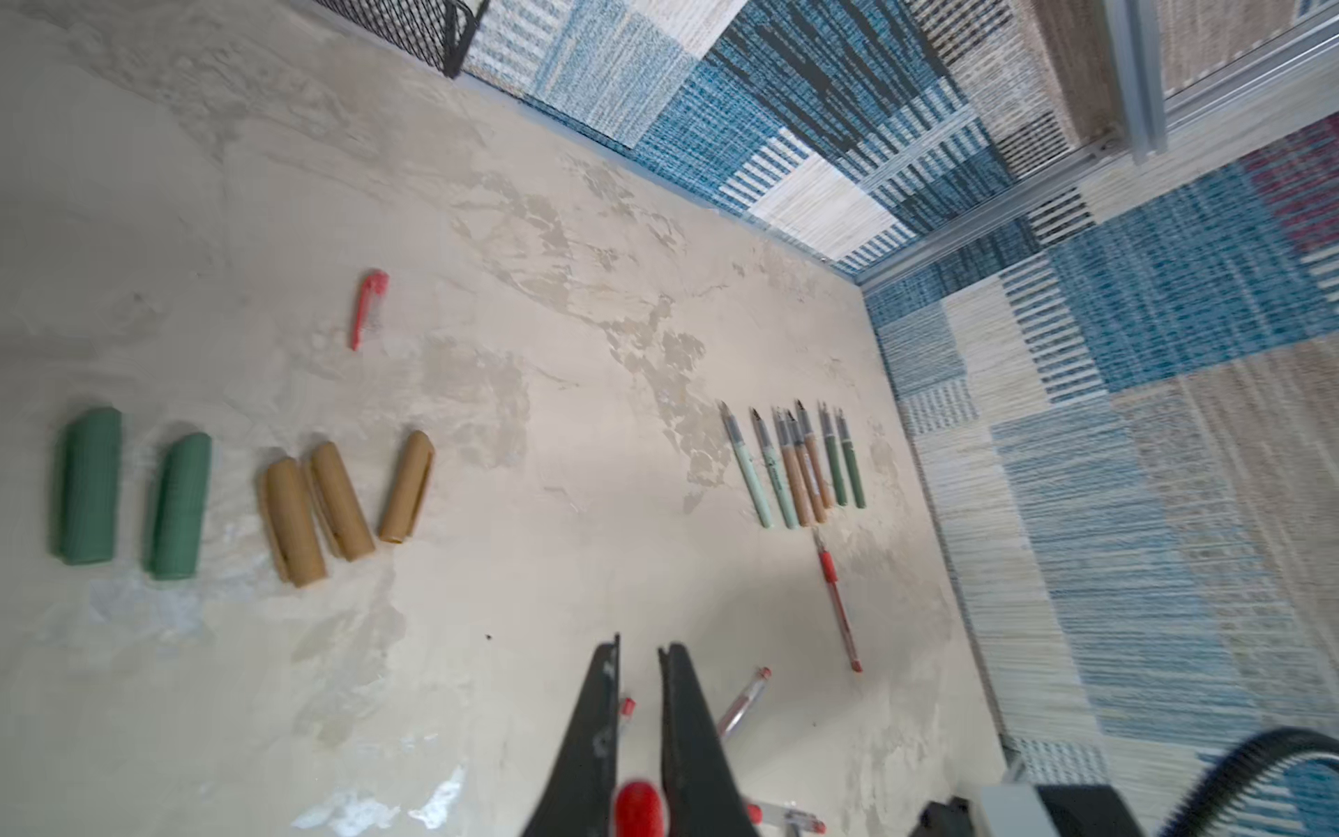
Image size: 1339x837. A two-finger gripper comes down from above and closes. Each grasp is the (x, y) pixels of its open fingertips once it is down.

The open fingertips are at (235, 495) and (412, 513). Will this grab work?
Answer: No

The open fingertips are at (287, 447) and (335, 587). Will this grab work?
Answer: Yes

